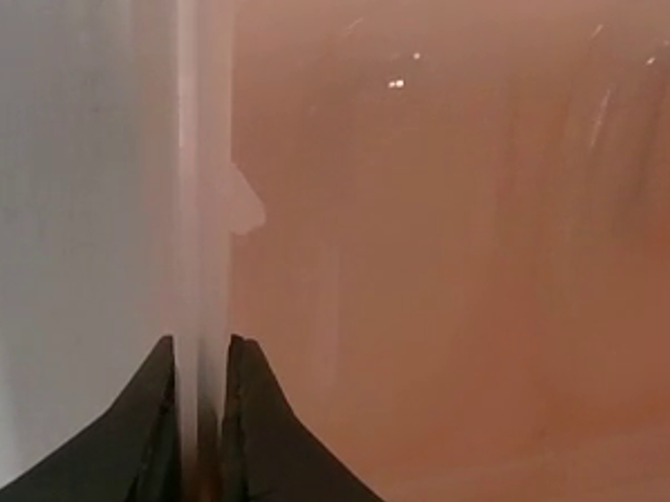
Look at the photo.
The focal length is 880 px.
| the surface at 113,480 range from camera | 8 cm |
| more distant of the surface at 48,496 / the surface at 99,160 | The surface at 99,160 |
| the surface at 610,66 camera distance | 24 cm |
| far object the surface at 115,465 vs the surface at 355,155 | The surface at 355,155 |
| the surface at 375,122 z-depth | 22 cm |
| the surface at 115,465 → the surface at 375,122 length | 15 cm |
